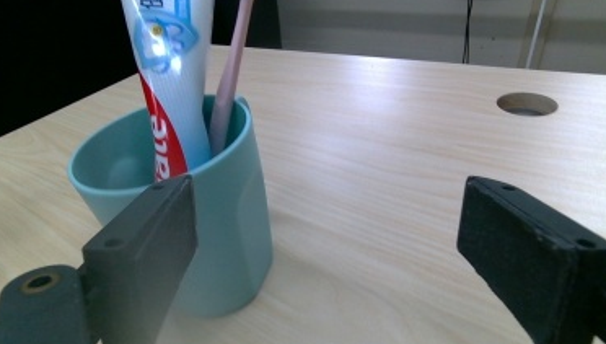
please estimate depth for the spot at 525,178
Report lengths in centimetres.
25.7
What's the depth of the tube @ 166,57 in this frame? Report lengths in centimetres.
15.6
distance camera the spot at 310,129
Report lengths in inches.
13.9
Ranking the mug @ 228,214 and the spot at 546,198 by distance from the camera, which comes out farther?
spot at 546,198
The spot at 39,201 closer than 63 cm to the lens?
Yes
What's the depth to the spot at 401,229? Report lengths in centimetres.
23.5
